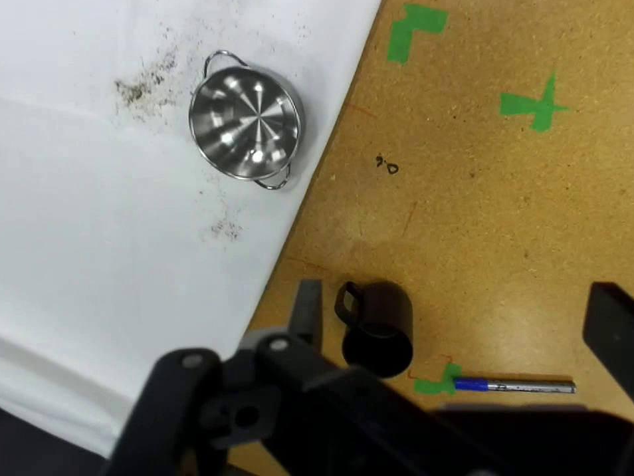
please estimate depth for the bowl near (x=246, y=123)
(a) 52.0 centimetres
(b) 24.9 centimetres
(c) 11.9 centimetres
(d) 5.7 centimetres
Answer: a
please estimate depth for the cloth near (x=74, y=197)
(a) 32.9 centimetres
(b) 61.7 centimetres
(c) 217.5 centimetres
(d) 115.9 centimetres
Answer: b
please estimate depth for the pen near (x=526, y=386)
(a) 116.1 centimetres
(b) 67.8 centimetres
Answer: b
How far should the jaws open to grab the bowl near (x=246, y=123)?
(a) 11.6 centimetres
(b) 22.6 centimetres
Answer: a
